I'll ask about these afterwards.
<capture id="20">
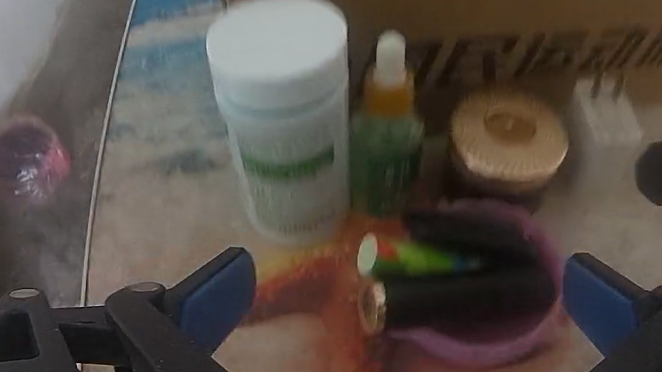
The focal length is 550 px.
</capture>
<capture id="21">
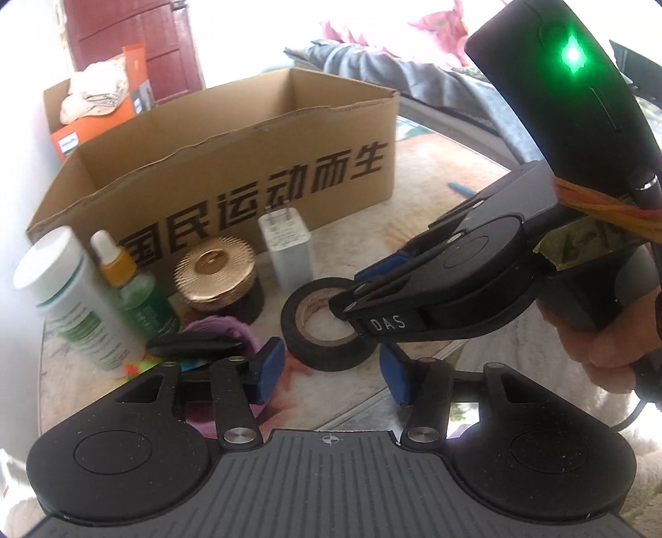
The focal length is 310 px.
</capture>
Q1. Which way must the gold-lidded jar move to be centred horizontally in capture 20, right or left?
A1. Left.

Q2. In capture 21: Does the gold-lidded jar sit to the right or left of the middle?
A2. Left.

